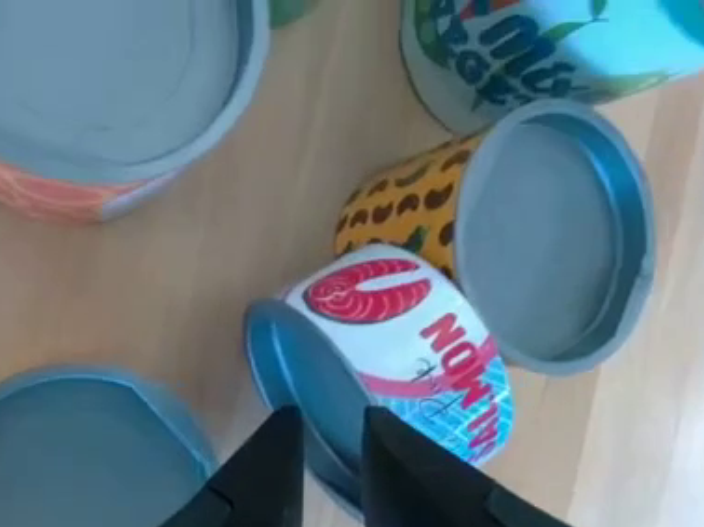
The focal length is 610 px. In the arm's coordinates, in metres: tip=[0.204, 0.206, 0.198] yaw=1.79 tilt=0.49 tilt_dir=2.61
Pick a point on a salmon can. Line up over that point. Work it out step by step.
Salmon can: pixel (369, 336)
Spot straight below the gripper: (235, 396)
Error right in the picture ≈ 0.011 m
Error up in the picture ≈ 0.018 m
Picture right, in the arm's axes = (cos(yaw), sin(yaw)) = (cos(1.79), sin(1.79)) = (-0.217, 0.976)
Picture up, in the arm's axes = (-sin(yaw), cos(yaw)) = (-0.976, -0.217)
Move = error right × picture right + error up × picture up = 0.011 × (-0.217, 0.976) + 0.018 × (-0.976, -0.217) = (-0.020, 0.007) m
Goal = tip + move = (0.204, 0.206) + (-0.020, 0.007) = (0.184, 0.213) m
Length of the move = √((-0.020)² + 0.007²) = 0.021 m
Lined up before the move (within 0.02 m)? 0.021 ≥ 0.02, so no
